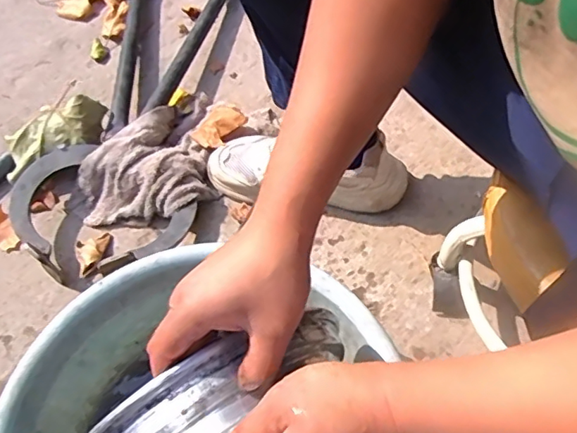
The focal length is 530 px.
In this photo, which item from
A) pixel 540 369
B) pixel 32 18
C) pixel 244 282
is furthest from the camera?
pixel 32 18

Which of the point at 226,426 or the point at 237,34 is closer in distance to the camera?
the point at 226,426

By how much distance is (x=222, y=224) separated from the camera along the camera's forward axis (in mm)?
725

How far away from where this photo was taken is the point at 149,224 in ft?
2.347

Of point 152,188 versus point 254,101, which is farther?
point 254,101

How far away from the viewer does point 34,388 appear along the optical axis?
0.488 meters

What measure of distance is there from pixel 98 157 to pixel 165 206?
11.1 centimetres

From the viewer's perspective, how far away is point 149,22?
927 mm

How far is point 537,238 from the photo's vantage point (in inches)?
17.08

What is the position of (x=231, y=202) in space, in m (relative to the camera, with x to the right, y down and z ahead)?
(-0.078, -0.020, 0.733)

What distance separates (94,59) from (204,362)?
0.697 metres

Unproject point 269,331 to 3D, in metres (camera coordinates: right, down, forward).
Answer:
(-0.011, 0.068, 0.318)

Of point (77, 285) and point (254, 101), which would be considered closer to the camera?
point (77, 285)

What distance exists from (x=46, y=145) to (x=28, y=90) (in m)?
0.200

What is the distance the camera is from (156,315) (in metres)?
0.591

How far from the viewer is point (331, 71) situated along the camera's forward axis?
0.321 m

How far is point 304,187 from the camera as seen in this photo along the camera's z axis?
326 millimetres

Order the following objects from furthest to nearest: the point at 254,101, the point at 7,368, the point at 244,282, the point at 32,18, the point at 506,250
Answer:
the point at 32,18, the point at 254,101, the point at 7,368, the point at 506,250, the point at 244,282

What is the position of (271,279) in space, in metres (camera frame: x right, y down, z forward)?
(-0.010, 0.038, 0.317)

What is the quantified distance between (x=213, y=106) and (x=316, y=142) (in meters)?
0.538

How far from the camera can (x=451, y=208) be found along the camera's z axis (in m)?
0.722

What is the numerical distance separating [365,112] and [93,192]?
50.3 centimetres

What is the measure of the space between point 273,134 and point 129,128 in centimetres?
19.9
